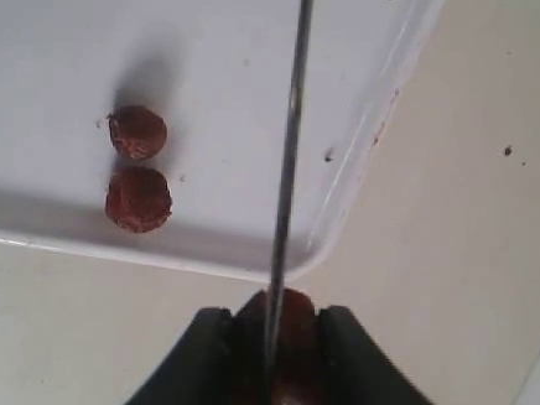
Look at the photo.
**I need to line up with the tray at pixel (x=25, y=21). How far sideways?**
Left by 9.1 cm.

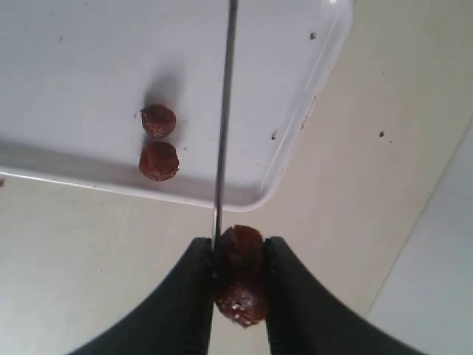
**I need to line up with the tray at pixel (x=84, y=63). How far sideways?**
Left by 9.3 cm.

